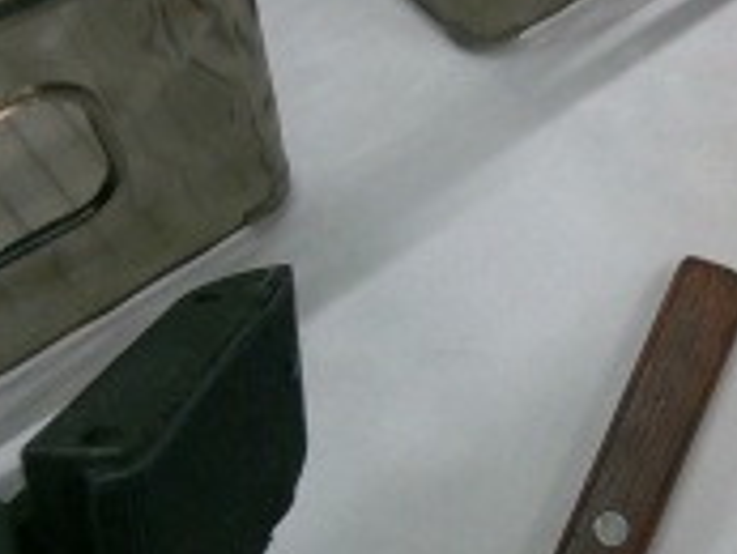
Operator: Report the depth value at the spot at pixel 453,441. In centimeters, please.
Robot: Roughly 17.5 cm.
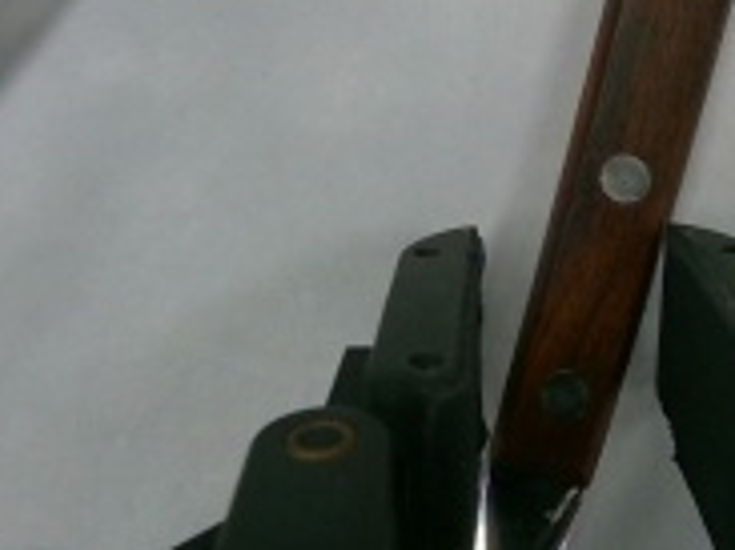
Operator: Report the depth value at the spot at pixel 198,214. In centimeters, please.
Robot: Roughly 11.8 cm.
